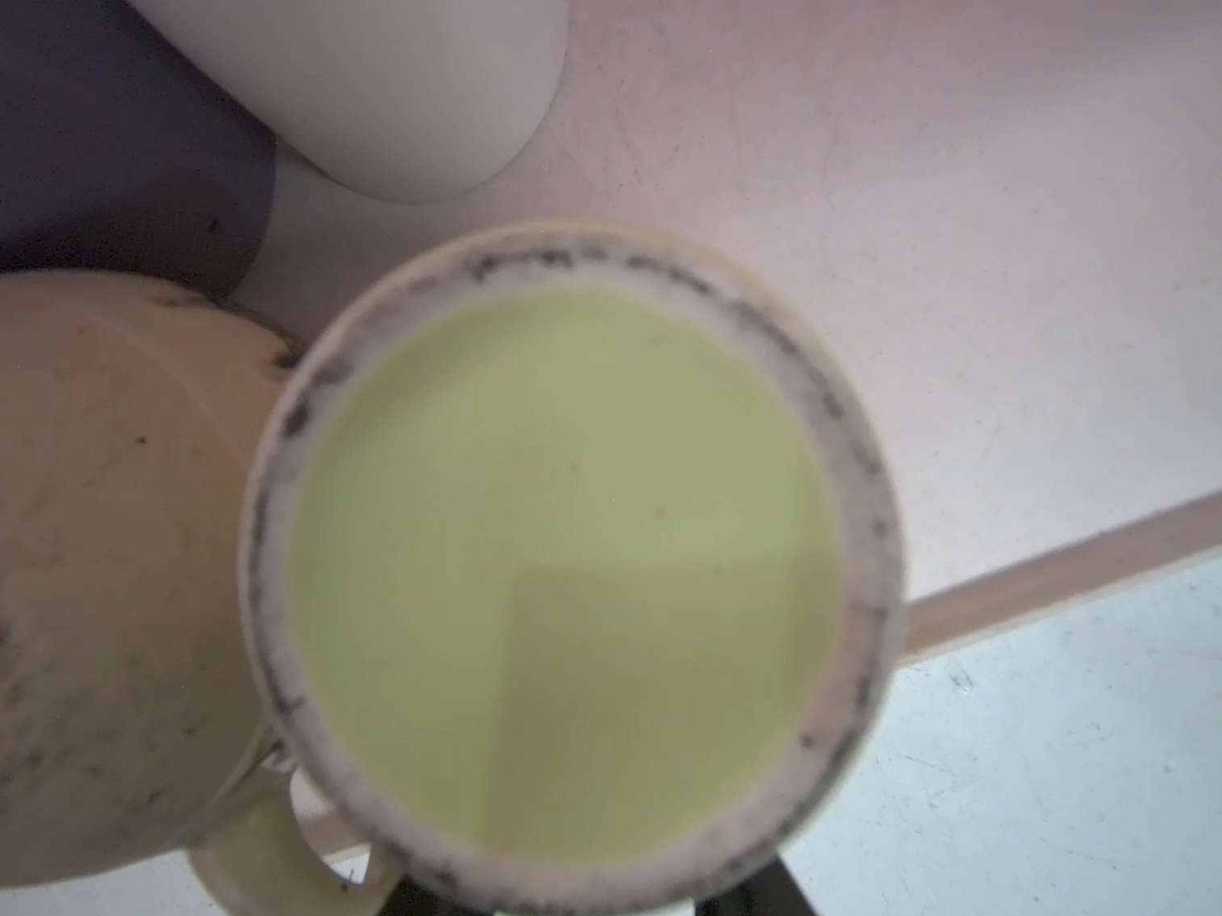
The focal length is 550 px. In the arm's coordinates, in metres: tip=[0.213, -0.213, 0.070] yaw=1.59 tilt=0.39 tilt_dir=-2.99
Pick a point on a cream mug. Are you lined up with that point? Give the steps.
Cream mug: at (40, 732)
Spot straight below the gripper: (600, 649)
Offset right in the image ~ -0.067 m
Offset up in the image ~ 0.023 m, after correcting for the viewing angle (in raw pixels, the point is below the landing spot)
Image right, in the arm's axes = (cos(yaw), sin(yaw)) = (cos(1.59), sin(1.59)) = (-0.019, 1.000)
Image up, in the arm's axes = (-sin(yaw), cos(yaw)) = (-1.000, -0.019)
Move = offset right * image right + offset up * image up = -0.067 * (-0.019, 1.000) + 0.023 * (-1.000, -0.019) = (-0.022, -0.067) m
Goal = tip + move = (0.213, -0.213) + (-0.022, -0.067) = (0.191, -0.280) m
Distance to move = sqrt((-0.022)**2 + (-0.067)**2) = 0.071 m
Lined up (within 0.02 m)? 0.071 >= 0.02, so no
